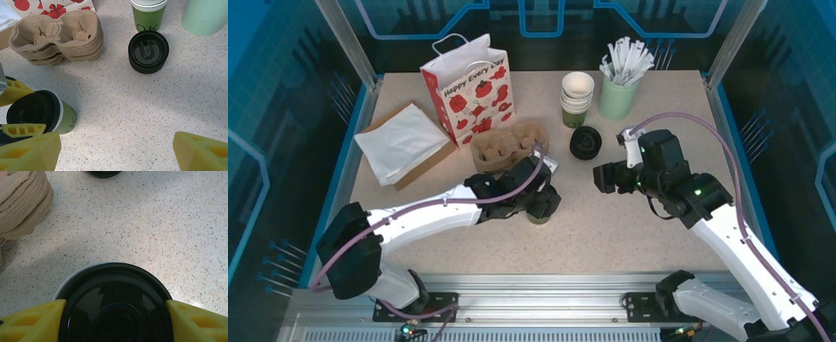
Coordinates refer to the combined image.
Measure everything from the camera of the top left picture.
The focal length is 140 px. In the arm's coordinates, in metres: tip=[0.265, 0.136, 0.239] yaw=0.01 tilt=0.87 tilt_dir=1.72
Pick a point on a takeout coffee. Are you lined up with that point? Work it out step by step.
Takeout coffee: pixel (66, 119)
Going straight down, the gripper lands at: (132, 143)
Offset right in the picture ≈ -0.119 m
Offset up in the picture ≈ 0.040 m
Picture right, in the arm's axes = (cos(yaw), sin(yaw)) = (cos(0.01), sin(0.01)) = (1.000, 0.010)
Picture up, in the arm's axes = (-sin(yaw), cos(yaw)) = (-0.010, 1.000)
Move = offset right × picture right + offset up × picture up = -0.119 × (1.000, 0.010) + 0.040 × (-0.010, 1.000) = (-0.119, 0.039) m
Target = tip + move = (0.265, 0.136) + (-0.119, 0.039) = (0.146, 0.175) m
Distance to move = √((-0.119)² + 0.039²) = 0.125 m
Lined up (within 0.02 m)? 0.125 ≥ 0.02, so no
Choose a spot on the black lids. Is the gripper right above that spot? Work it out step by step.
Black lids: pixel (148, 51)
Going straight down, the gripper lands at: (132, 143)
Offset right in the picture ≈ 0.050 m
Offset up in the picture ≈ 0.198 m
Picture right, in the arm's axes = (cos(yaw), sin(yaw)) = (cos(0.01), sin(0.01)) = (1.000, 0.010)
Picture up, in the arm's axes = (-sin(yaw), cos(yaw)) = (-0.010, 1.000)
Move = offset right × picture right + offset up × picture up = 0.050 × (1.000, 0.010) + 0.198 × (-0.010, 1.000) = (0.048, 0.199) m
Target = tip + move = (0.265, 0.136) + (0.048, 0.199) = (0.313, 0.335) m
Distance to move = √(0.048² + 0.199²) = 0.205 m
Lined up (within 0.02 m)? 0.205 ≥ 0.02, so no
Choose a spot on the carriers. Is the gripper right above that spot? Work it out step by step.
Carriers: pixel (59, 37)
Going straight down, the gripper lands at: (132, 143)
Offset right in the picture ≈ -0.152 m
Offset up in the picture ≈ 0.225 m
Picture right, in the arm's axes = (cos(yaw), sin(yaw)) = (cos(0.01), sin(0.01)) = (1.000, 0.010)
Picture up, in the arm's axes = (-sin(yaw), cos(yaw)) = (-0.010, 1.000)
Move = offset right × picture right + offset up × picture up = -0.152 × (1.000, 0.010) + 0.225 × (-0.010, 1.000) = (-0.154, 0.223) m
Target = tip + move = (0.265, 0.136) + (-0.154, 0.223) = (0.111, 0.359) m
Distance to move = √((-0.154)² + 0.223²) = 0.271 m
Lined up (within 0.02 m)? 0.271 ≥ 0.02, so no
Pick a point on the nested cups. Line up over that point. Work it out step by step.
Nested cups: pixel (149, 14)
Going straight down, the gripper lands at: (132, 143)
Offset right in the picture ≈ 0.056 m
Offset up in the picture ≈ 0.265 m
Picture right, in the arm's axes = (cos(yaw), sin(yaw)) = (cos(0.01), sin(0.01)) = (1.000, 0.010)
Picture up, in the arm's axes = (-sin(yaw), cos(yaw)) = (-0.010, 1.000)
Move = offset right × picture right + offset up × picture up = 0.056 × (1.000, 0.010) + 0.265 × (-0.010, 1.000) = (0.053, 0.266) m
Target = tip + move = (0.265, 0.136) + (0.053, 0.266) = (0.318, 0.402) m
Distance to move = √(0.053² + 0.266²) = 0.271 m
Lined up before the move (within 0.02 m)? 0.271 ≥ 0.02, so no
